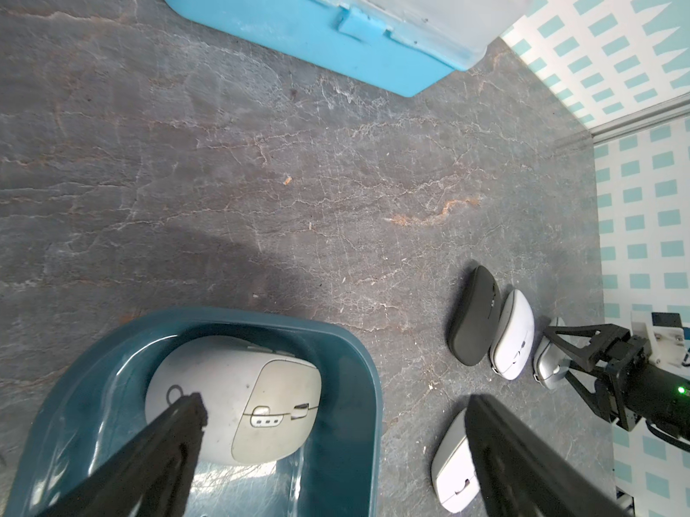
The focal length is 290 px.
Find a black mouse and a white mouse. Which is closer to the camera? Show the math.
Black mouse: at (474, 327), depth ≈ 31.5 cm
White mouse: at (511, 347), depth ≈ 35.0 cm
Comparison: 31.5 < 35.0
Answer: black mouse
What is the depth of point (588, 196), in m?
0.606
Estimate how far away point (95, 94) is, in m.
0.174
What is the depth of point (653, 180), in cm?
62.5
